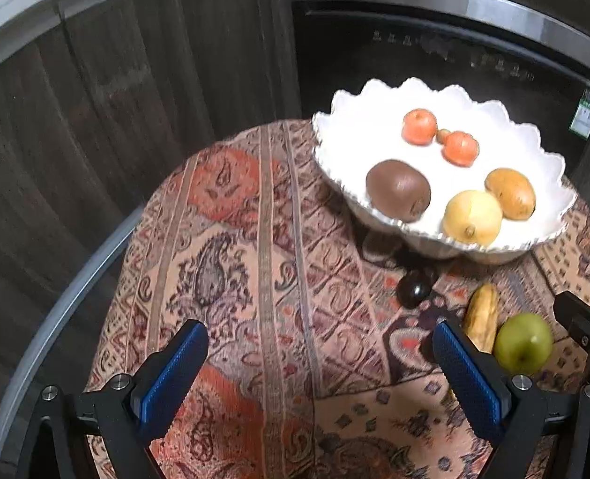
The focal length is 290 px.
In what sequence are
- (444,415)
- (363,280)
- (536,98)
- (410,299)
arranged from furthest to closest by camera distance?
(536,98) → (363,280) → (410,299) → (444,415)

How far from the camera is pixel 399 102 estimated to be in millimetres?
335

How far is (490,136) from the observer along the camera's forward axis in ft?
0.975

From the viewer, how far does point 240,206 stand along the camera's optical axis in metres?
0.310

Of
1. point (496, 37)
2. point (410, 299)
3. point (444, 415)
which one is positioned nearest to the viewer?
point (444, 415)

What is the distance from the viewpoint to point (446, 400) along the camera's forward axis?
0.535 ft

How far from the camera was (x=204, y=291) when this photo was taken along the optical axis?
247 mm

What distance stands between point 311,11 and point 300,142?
305mm

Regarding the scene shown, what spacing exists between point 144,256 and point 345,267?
0.210 metres

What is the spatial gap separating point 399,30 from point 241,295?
0.474 metres

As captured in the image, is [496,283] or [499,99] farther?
[499,99]

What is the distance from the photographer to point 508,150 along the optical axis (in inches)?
11.00

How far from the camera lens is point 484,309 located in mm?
178

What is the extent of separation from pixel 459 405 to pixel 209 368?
190mm

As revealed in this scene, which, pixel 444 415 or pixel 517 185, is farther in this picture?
pixel 517 185

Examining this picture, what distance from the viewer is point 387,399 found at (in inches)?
6.81

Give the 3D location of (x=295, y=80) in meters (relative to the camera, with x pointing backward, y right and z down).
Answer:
(-0.562, -0.004, -0.348)

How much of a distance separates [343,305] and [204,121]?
0.404m

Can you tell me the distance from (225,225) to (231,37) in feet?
1.212

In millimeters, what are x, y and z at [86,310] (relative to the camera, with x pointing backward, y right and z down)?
(-364, -337, 111)

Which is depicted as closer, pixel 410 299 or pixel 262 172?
pixel 410 299

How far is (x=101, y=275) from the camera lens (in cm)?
37.8

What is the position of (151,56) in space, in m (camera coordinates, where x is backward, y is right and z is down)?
(-0.312, -0.211, -0.257)
